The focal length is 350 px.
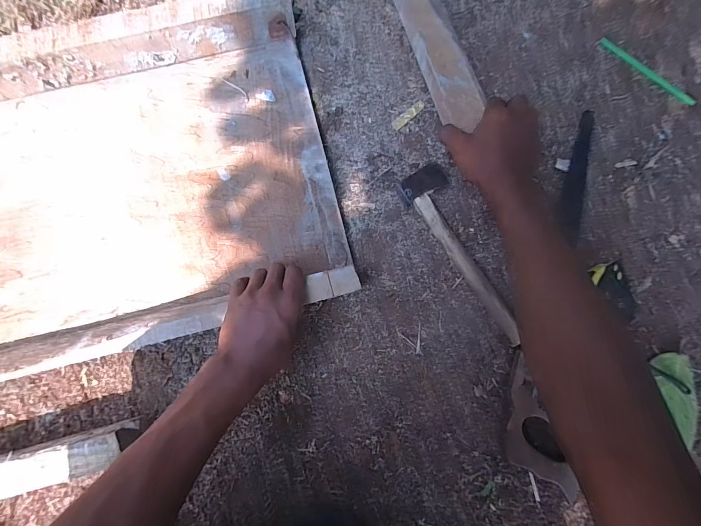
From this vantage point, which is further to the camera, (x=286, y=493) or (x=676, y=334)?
(x=676, y=334)

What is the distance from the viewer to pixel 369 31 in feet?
1.725

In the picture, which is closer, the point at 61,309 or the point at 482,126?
the point at 482,126

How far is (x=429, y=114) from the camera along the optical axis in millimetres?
512

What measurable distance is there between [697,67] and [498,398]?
0.594 metres

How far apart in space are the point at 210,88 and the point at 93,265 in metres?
0.288

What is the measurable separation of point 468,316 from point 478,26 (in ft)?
1.456

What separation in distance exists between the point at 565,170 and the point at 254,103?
0.455 meters

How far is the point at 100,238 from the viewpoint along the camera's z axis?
1.486ft

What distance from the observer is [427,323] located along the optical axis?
47.0 centimetres

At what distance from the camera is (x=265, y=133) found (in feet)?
1.582

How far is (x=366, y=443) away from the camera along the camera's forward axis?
447 mm

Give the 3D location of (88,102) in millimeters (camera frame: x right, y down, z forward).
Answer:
(-366, -225, 484)

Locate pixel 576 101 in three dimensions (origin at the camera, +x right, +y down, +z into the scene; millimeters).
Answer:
(343, -245, 526)

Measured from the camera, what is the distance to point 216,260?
0.456 m

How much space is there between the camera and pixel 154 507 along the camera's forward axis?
25.2 centimetres

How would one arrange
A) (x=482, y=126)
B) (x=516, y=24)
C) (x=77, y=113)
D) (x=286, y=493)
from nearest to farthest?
1. (x=482, y=126)
2. (x=286, y=493)
3. (x=77, y=113)
4. (x=516, y=24)

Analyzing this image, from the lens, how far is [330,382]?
18.00 inches

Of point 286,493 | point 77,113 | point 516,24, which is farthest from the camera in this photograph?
point 516,24

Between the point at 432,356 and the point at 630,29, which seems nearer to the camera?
the point at 432,356

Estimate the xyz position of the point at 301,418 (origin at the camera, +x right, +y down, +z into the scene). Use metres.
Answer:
(-0.064, 0.203, 0.451)

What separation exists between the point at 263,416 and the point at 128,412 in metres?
0.173

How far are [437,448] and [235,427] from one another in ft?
0.858
